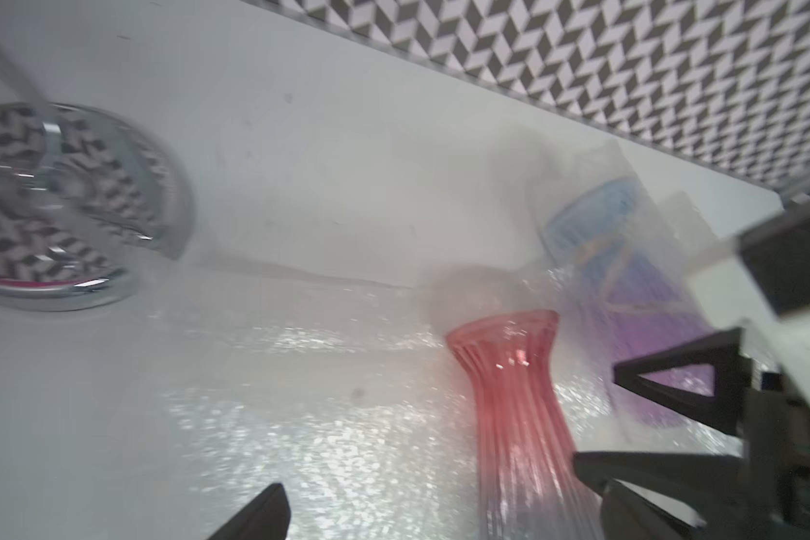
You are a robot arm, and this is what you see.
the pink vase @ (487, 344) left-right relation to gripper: right
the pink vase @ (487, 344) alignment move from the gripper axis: right: 6.5 centimetres, then down: 7.8 centimetres
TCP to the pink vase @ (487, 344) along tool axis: 18.3 centimetres
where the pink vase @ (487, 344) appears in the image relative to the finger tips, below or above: above
